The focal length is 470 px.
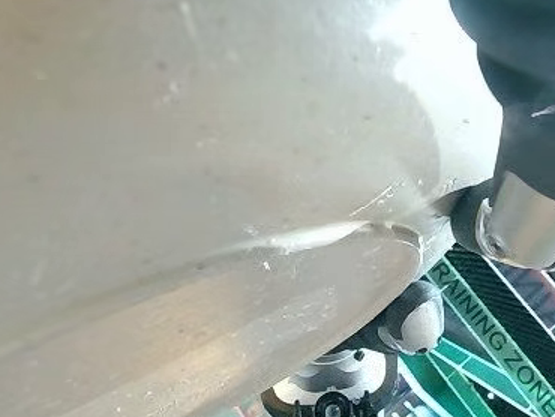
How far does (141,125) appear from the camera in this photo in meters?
0.065

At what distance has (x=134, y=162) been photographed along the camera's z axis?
0.068 meters

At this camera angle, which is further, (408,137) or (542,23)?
(408,137)

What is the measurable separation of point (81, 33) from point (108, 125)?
0.038ft

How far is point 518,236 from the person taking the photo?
3.68 inches

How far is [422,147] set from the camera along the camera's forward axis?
99mm

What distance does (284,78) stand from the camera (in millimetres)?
69

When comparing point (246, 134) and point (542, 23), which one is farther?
point (246, 134)

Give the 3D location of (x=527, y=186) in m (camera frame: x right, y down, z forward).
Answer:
(0.046, -0.004, 0.081)

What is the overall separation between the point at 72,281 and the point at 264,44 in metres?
0.045

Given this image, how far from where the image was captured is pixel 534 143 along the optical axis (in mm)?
68

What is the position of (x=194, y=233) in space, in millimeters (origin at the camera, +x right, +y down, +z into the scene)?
(-14, 4, 82)

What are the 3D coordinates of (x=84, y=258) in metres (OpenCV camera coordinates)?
(-0.028, 0.007, 0.073)

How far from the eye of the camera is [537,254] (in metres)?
0.095

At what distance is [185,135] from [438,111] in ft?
0.176

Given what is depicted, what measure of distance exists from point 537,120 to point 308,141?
3.7 centimetres

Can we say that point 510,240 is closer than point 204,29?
No

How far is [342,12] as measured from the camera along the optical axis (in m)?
0.065

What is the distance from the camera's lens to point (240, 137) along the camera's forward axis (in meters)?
0.073

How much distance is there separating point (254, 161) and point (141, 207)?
0.061 feet

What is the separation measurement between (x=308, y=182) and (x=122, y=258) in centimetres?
3.4
